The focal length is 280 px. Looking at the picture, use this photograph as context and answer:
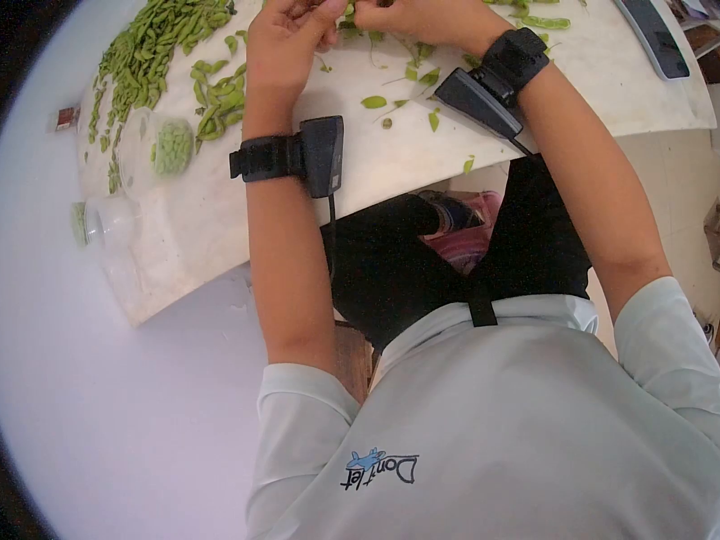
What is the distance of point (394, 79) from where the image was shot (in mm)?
204

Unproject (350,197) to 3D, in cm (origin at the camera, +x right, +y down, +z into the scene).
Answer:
(-1.0, -7.0, 26.0)

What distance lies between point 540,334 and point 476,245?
28.2cm

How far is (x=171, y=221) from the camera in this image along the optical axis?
341mm

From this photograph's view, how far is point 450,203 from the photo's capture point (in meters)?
0.685

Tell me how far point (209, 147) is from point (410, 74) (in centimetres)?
24.2

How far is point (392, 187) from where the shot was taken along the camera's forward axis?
0.246 m

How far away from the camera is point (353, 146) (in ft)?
0.781

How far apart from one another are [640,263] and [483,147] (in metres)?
0.176

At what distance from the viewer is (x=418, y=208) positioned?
2.235 ft

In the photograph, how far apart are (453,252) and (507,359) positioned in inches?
11.33

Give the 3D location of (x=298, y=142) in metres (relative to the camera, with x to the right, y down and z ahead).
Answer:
(-0.053, -0.104, 0.209)

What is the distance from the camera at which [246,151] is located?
0.665 feet

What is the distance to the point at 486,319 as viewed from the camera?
32.7cm

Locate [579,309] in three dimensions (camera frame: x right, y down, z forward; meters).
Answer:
(0.312, 0.054, 0.303)

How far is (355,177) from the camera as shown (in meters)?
0.250
